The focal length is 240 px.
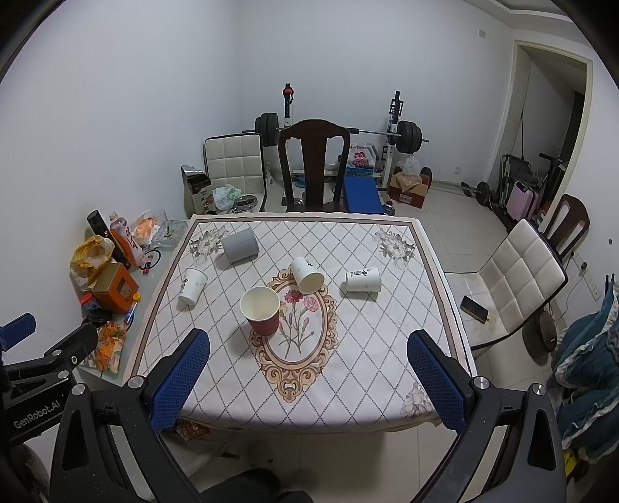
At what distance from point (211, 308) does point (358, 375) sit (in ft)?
1.364

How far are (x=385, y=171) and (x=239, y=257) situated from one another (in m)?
1.996

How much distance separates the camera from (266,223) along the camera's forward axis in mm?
848

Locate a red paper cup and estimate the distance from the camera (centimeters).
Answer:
[262,312], 51.4 centimeters

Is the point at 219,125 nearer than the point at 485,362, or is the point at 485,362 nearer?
the point at 485,362

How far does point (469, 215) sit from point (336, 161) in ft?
5.178

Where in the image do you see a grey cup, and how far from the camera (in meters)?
(240, 246), 0.675 meters

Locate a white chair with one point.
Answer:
[518,271]

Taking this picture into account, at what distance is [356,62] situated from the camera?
5.176ft

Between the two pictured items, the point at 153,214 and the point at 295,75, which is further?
the point at 295,75

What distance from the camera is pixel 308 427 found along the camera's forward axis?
416 millimetres

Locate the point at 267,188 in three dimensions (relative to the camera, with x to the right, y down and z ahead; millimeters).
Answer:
(-407, -761, 2339)

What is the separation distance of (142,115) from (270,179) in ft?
5.600

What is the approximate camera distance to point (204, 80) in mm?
1129

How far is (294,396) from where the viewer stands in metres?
0.453

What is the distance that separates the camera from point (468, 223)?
6.733 ft

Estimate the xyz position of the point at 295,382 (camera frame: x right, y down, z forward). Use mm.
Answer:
(-27, 262, 475)

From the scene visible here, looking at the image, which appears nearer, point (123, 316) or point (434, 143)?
point (123, 316)

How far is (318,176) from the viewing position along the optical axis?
1.361 metres

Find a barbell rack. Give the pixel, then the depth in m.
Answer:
(392, 122), 1.813 m

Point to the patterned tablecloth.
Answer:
(348, 368)

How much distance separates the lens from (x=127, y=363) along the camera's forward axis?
0.472m
